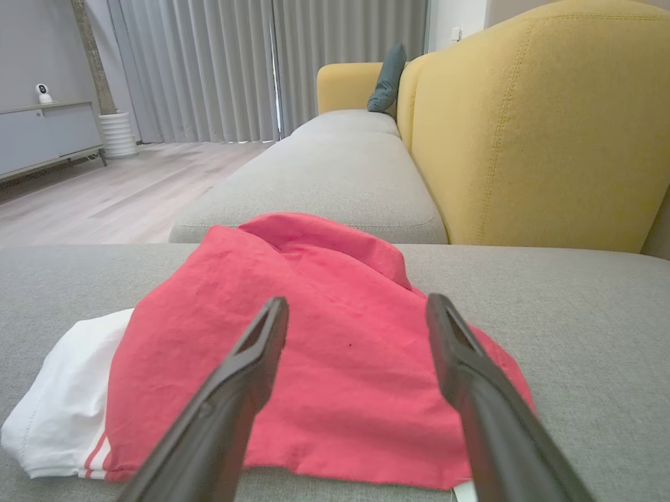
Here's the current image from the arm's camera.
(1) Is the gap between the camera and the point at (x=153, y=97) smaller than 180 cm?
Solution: No.
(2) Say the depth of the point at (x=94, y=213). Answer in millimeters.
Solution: 1850 mm.
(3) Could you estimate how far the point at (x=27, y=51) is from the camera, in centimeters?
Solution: 260.3 cm.
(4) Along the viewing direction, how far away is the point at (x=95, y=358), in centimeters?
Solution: 24.4 cm.
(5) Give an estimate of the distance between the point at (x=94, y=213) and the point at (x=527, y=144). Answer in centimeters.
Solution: 204.4 cm.
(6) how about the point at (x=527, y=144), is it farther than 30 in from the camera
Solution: No.
